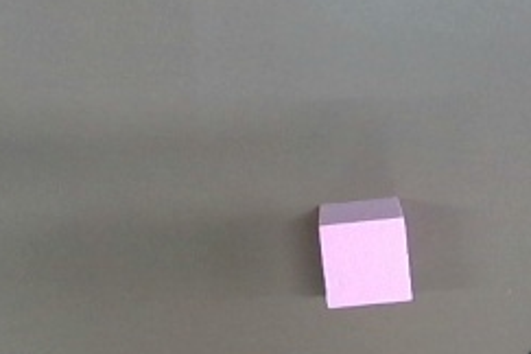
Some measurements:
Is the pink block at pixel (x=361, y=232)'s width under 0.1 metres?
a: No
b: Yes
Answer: b
